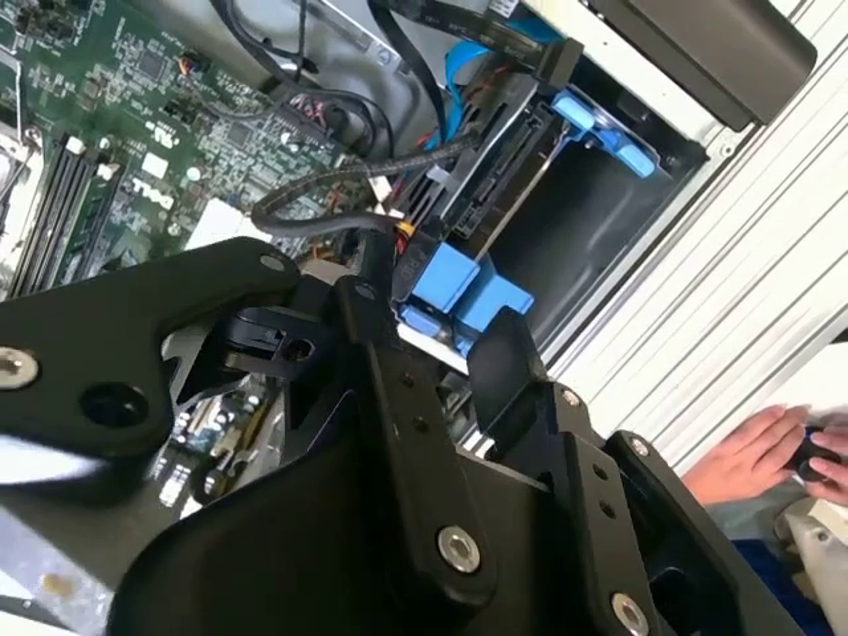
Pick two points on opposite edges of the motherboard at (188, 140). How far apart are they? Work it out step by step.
Real size ≈ 17.8 cm
Opposite edges: (38, 147), (327, 135)
Size in pixels = √((327 - 38)² + (147 - 135)²) = 289 px
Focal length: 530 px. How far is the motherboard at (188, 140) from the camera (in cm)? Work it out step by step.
Distance = focal length × real size / size in pixels = 530 × 17.8 / 289 = 32.6 cm
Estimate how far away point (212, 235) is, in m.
0.342
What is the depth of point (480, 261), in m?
0.244
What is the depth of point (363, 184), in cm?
31.8
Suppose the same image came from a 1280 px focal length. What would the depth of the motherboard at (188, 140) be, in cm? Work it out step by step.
Distance = focal length × real size / size in pixels = 1280 × 17.8 / 289 = 78.8 cm
